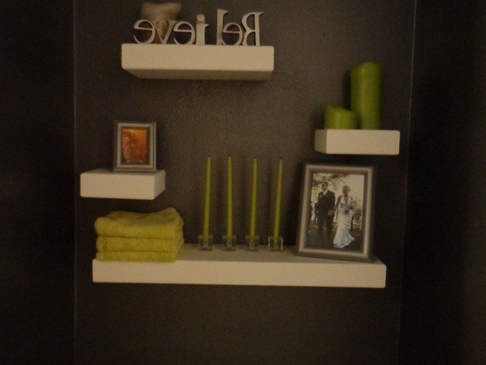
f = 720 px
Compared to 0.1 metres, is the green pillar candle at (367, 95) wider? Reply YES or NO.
NO

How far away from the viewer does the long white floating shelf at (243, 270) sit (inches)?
It's about 68.2 inches away.

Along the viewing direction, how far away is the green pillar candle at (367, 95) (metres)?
Estimated at 1.761 metres.

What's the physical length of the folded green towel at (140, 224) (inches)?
Around 8.4 inches long.

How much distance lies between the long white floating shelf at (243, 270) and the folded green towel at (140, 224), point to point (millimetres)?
Straight line: 273 millimetres.

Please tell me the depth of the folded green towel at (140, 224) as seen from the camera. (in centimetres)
That's 173.2 centimetres.

